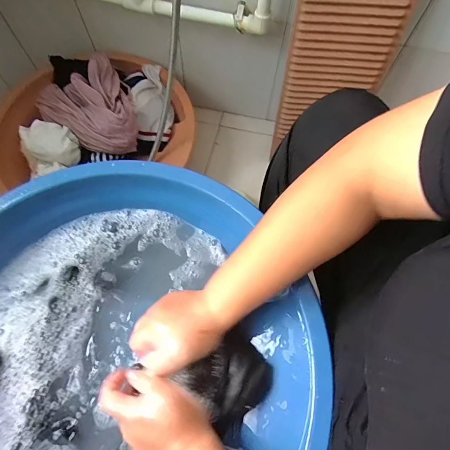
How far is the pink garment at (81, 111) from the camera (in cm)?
74.5
